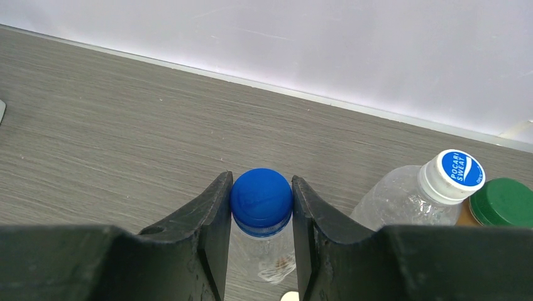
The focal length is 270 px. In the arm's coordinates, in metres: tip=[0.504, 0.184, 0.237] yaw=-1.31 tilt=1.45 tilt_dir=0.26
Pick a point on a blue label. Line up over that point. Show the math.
Blue label: at (463, 170)
Spot straight below the gripper: (262, 181)
Gap right in the picture ≈ 0.125 m
Gap up in the picture ≈ 0.014 m
Picture right, in the arm's axes = (cos(yaw), sin(yaw)) = (cos(-1.31), sin(-1.31)) = (0.258, -0.966)
Picture up, in the arm's axes = (-sin(yaw), cos(yaw)) = (0.966, 0.258)
Move = gap right * picture right + gap up * picture up = 0.125 * (0.258, -0.966) + 0.014 * (0.966, 0.258) = (0.046, -0.117) m
Target = tip + move = (0.504, 0.184) + (0.046, -0.117) = (0.550, 0.067) m
Distance to move = sqrt(0.046^2 + (-0.117)^2) = 0.126 m
Lined up already (within 0.02 m)? 0.126 >= 0.02, so no
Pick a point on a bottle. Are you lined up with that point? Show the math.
Bottle: at (417, 197)
Spot straight below the gripper: (262, 181)
Gap right in the picture ≈ 0.108 m
Gap up in the picture ≈ 0.008 m, after correcting for the viewing angle (in raw pixels, the point is below the landing spot)
Picture right, in the arm's axes = (cos(yaw), sin(yaw)) = (cos(-1.31), sin(-1.31)) = (0.258, -0.966)
Picture up, in the arm's axes = (-sin(yaw), cos(yaw)) = (0.966, 0.258)
Move = gap right * picture right + gap up * picture up = 0.108 * (0.258, -0.966) + 0.008 * (0.966, 0.258) = (0.036, -0.102) m
Target = tip + move = (0.504, 0.184) + (0.036, -0.102) = (0.540, 0.082) m
Distance to move = sqrt(0.036^2 + (-0.102)^2) = 0.108 m
Lined up (within 0.02 m)? 0.108 >= 0.02, so no
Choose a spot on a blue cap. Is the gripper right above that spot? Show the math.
Blue cap: at (261, 192)
Spot straight below the gripper: (262, 181)
Gap right in the picture ≈ 0.000 m
Gap up in the picture ≈ -0.016 m
Picture right, in the arm's axes = (cos(yaw), sin(yaw)) = (cos(-1.31), sin(-1.31)) = (0.258, -0.966)
Picture up, in the arm's axes = (-sin(yaw), cos(yaw)) = (0.966, 0.258)
Move = gap right * picture right + gap up * picture up = 0.000 * (0.258, -0.966) + (-0.016) * (0.966, 0.258) = (-0.015, -0.004) m
Target = tip + move = (0.504, 0.184) + (-0.015, -0.004) = (0.489, 0.180) m
Distance to move = sqrt((-0.015)^2 + (-0.004)^2) = 0.016 m
Lined up (within 0.02 m)? 0.016 < 0.02, so yes
